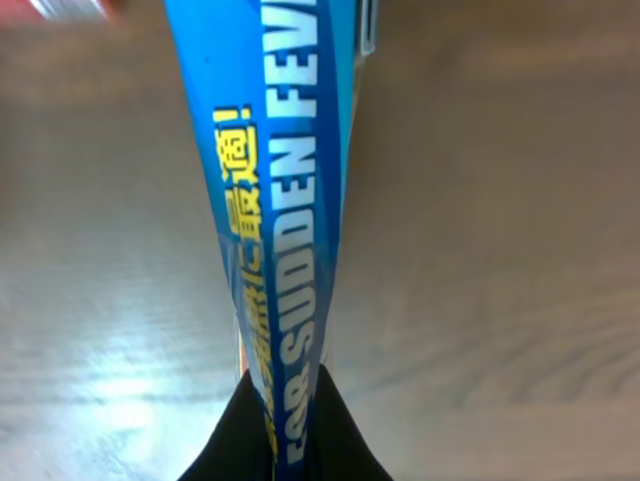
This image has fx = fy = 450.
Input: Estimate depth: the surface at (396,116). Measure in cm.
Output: Maybe 22.8 centimetres.
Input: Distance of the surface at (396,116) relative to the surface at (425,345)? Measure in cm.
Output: ~12.3 centimetres
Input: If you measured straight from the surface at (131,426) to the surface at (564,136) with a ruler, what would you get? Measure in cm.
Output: approx 27.8 centimetres
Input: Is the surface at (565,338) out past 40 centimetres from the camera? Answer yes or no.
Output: no
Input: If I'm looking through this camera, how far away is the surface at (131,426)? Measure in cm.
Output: That's 24.6 centimetres.
